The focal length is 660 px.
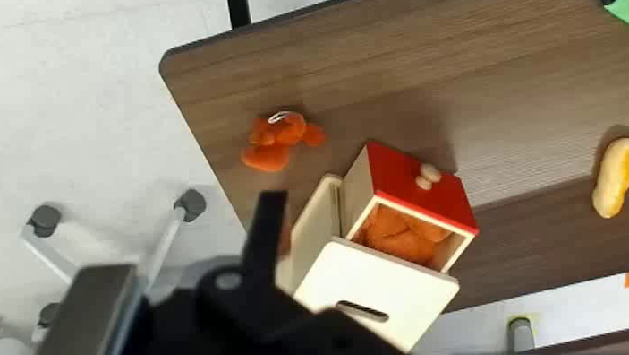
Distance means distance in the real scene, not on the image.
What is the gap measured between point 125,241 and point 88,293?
1.765 metres

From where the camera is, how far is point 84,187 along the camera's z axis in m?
1.698

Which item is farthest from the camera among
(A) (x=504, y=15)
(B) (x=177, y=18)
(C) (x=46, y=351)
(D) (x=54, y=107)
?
(D) (x=54, y=107)

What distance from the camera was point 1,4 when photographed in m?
1.412

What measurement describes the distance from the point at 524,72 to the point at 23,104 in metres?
1.281

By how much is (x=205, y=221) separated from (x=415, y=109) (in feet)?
3.811

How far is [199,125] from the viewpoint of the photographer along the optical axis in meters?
0.680

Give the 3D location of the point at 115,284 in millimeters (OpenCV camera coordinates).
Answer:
(-32, 17, 110)

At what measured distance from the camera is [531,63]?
24.33 inches

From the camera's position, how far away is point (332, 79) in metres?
0.640

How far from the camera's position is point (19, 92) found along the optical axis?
154.1 centimetres

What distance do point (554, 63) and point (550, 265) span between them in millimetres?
277

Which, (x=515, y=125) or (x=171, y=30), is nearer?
(x=515, y=125)

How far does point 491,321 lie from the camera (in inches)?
68.83

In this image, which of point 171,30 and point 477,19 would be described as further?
point 171,30

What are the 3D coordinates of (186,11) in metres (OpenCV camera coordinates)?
(-0.269, -0.353, 1.397)

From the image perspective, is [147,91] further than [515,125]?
Yes

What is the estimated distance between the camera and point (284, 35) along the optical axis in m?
0.614

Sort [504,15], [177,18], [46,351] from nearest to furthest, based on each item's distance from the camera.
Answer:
[46,351] < [504,15] < [177,18]

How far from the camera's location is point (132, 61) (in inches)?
58.10

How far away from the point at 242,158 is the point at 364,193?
144 millimetres

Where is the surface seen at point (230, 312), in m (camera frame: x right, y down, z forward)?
(-0.013, 0.021, 0.106)

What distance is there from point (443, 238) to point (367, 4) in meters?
0.251
